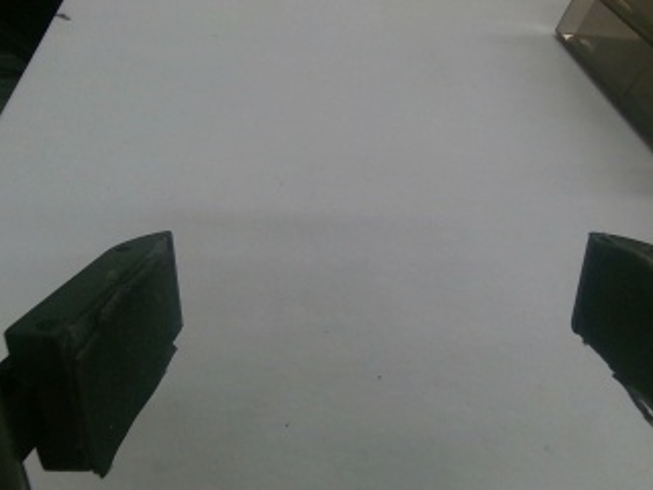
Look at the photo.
Q1. Can you tell me which is farther away, the spot at <13, 115> or the spot at <56, 225>?
A: the spot at <13, 115> B: the spot at <56, 225>
A1. A

Q2. which of the spot at <537, 301> and the spot at <462, 145> does the camera see from farther away
A: the spot at <537, 301> B: the spot at <462, 145>
A2. B

Q3. What's the range from the camera to the spot at <568, 252>?
A: 9.9 cm B: 5.4 cm C: 18.1 cm
A3. C

